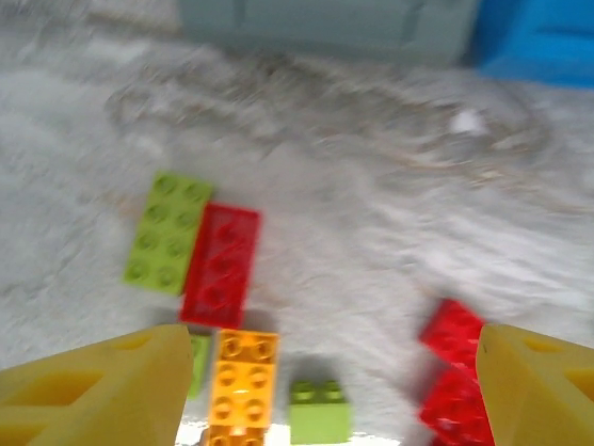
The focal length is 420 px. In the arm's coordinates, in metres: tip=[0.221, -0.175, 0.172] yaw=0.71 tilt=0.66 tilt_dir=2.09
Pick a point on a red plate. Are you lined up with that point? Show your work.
Red plate: pixel (222, 263)
Spot straight below the gripper: (295, 303)
Error right in the image ≈ -0.041 m
Error up in the image ≈ 0.022 m
Image right, in the arm's axes = (cos(yaw), sin(yaw)) = (cos(0.71), sin(0.71)) = (0.758, 0.652)
Image up, in the arm's axes = (-sin(yaw), cos(yaw)) = (-0.652, 0.758)
Move = error right * image right + error up * image up = -0.041 * (0.758, 0.652) + 0.022 * (-0.652, 0.758) = (-0.045, -0.010) m
Goal = tip + move = (0.221, -0.175) + (-0.045, -0.010) = (0.176, -0.185) m
Distance to move = sqrt((-0.045)^2 + (-0.010)^2) = 0.046 m
Lined up (within 0.02 m)? 0.046 >= 0.02, so no
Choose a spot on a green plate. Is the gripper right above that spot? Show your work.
Green plate: pixel (169, 229)
Spot straight below the gripper: (295, 303)
Error right in the image ≈ -0.070 m
Error up in the image ≈ 0.040 m
Image right, in the arm's axes = (cos(yaw), sin(yaw)) = (cos(0.71), sin(0.71)) = (0.758, 0.652)
Image up, in the arm's axes = (-sin(yaw), cos(yaw)) = (-0.652, 0.758)
Move = error right * image right + error up * image up = -0.070 * (0.758, 0.652) + 0.040 * (-0.652, 0.758) = (-0.079, -0.015) m
Goal = tip + move = (0.221, -0.175) + (-0.079, -0.015) = (0.142, -0.190) m
Distance to move = sqrt((-0.079)^2 + (-0.015)^2) = 0.080 m
Lined up (within 0.02 m)? 0.080 >= 0.02, so no
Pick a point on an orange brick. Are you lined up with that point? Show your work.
Orange brick: pixel (243, 382)
Spot straight below the gripper: (295, 303)
Error right in the image ≈ -0.028 m
Error up in the image ≈ -0.038 m
Image right, in the arm's axes = (cos(yaw), sin(yaw)) = (cos(0.71), sin(0.71)) = (0.758, 0.652)
Image up, in the arm's axes = (-sin(yaw), cos(yaw)) = (-0.652, 0.758)
Move = error right * image right + error up * image up = -0.028 * (0.758, 0.652) + (-0.038) * (-0.652, 0.758) = (0.004, -0.047) m
Goal = tip + move = (0.221, -0.175) + (0.004, -0.047) = (0.225, -0.222) m
Distance to move = sqrt(0.004^2 + (-0.047)^2) = 0.047 m
Lined up (within 0.02 m)? 0.047 >= 0.02, so no
